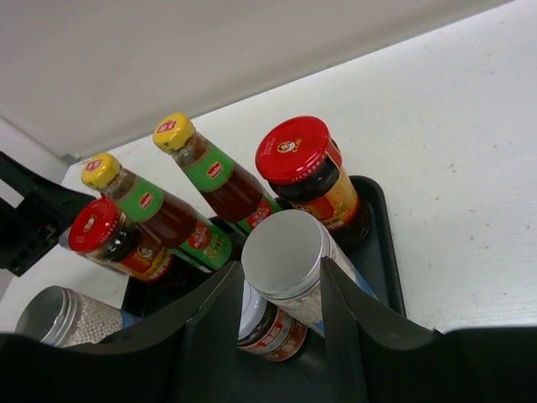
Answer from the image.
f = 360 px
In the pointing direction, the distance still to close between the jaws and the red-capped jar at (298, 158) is 5.3 inches.
